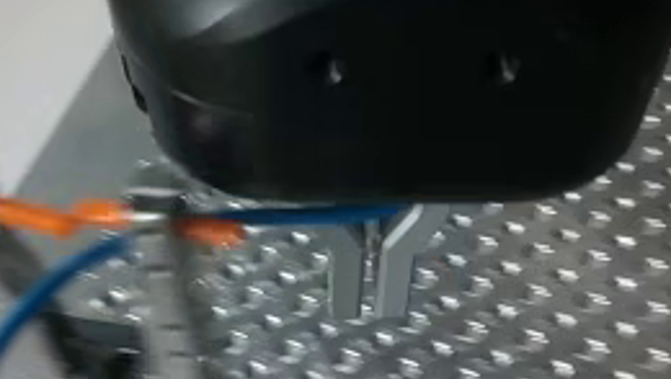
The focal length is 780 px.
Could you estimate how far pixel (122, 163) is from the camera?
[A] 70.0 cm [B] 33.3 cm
[B]
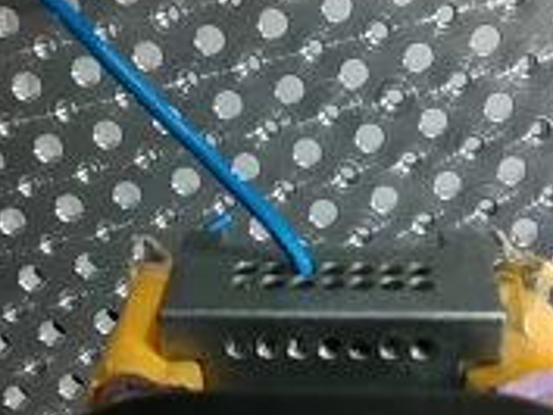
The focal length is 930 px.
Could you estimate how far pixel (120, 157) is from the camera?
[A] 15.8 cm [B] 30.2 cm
[B]
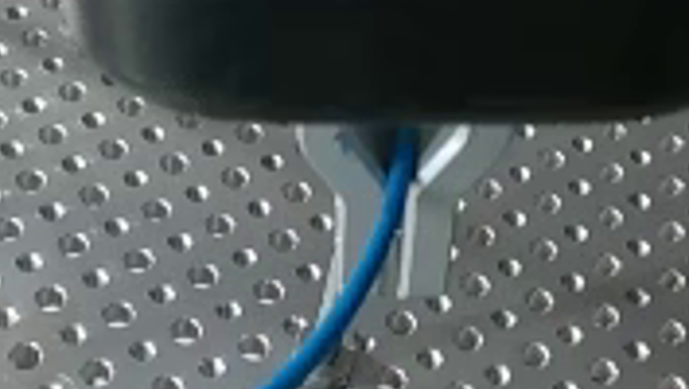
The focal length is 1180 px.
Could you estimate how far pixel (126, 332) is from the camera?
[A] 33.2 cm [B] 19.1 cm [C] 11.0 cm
[A]
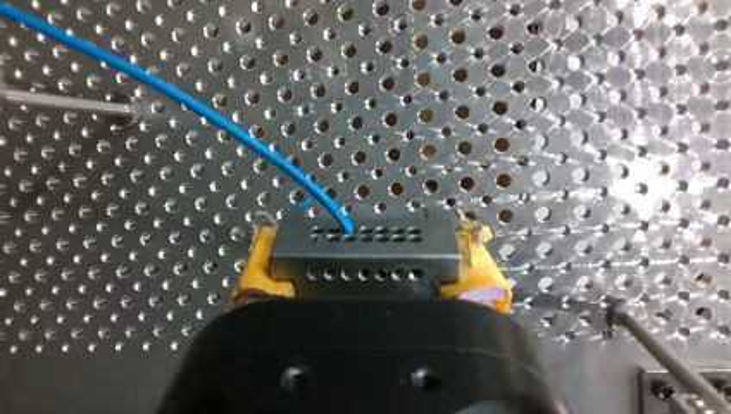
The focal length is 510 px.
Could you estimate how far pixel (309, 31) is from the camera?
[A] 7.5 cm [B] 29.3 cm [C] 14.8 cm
[B]
